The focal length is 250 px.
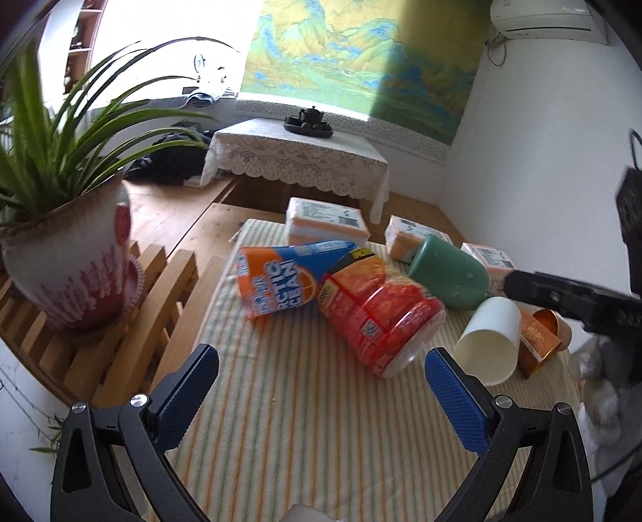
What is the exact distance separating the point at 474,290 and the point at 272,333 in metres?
0.249

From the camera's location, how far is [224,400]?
16.5 centimetres

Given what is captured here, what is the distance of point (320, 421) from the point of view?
0.558ft

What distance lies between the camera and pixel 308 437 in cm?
15.7

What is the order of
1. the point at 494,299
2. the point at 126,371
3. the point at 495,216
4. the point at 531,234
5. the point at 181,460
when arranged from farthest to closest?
the point at 495,216, the point at 531,234, the point at 494,299, the point at 126,371, the point at 181,460

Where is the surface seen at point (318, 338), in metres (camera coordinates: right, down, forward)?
(-0.002, 0.075, 0.238)

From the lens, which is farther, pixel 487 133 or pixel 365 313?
pixel 487 133

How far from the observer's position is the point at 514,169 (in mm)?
981

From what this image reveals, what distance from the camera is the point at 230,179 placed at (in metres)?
1.274

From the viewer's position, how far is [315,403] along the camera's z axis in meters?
0.183

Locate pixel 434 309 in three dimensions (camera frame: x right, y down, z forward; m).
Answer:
(0.088, 0.037, 0.180)

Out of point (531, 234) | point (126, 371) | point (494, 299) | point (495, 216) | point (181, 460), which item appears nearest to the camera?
point (181, 460)

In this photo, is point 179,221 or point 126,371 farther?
point 179,221

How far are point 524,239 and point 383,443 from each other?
3.962 ft

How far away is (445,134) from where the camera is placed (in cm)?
142.2

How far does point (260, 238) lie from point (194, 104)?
4.972ft

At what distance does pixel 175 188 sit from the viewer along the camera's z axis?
107.8 centimetres

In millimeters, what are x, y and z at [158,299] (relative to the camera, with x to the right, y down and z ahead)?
(-192, 43, 250)

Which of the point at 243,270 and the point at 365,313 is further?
the point at 243,270

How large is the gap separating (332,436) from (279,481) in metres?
0.056

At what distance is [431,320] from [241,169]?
968mm

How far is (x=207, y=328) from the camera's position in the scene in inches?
8.40

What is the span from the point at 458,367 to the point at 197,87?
1.948 meters
